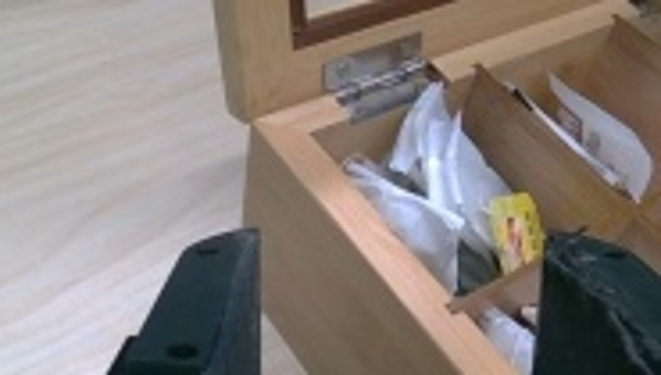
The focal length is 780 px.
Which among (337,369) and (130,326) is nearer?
(337,369)

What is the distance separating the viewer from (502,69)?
0.26 metres

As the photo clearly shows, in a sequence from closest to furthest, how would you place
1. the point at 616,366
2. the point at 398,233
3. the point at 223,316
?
1. the point at 616,366
2. the point at 223,316
3. the point at 398,233

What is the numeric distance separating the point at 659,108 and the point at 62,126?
0.23m

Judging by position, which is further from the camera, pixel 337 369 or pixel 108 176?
pixel 108 176

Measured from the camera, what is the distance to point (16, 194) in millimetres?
288

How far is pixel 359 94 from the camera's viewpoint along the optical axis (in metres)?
0.24

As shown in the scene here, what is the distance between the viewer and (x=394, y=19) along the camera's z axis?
9.57 inches

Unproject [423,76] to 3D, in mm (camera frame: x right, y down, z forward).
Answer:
(29, -35, 250)

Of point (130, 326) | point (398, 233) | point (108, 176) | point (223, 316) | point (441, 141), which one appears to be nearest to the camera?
point (223, 316)

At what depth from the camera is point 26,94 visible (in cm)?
32.5

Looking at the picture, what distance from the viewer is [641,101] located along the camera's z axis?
0.28m

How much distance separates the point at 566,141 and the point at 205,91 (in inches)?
6.59

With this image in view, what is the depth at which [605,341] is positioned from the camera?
0.07 metres

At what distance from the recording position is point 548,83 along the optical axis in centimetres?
28.0

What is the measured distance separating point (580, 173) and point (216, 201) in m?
0.14

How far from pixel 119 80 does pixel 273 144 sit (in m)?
0.15

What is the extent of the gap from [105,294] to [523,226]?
141mm

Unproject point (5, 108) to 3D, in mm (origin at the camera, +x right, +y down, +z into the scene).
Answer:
(-131, -31, 318)

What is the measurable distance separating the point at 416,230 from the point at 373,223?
13 millimetres

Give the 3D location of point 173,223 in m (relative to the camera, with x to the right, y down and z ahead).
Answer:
(-0.058, 0.014, 0.289)

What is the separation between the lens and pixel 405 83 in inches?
9.70

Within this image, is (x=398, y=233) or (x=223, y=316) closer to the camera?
(x=223, y=316)
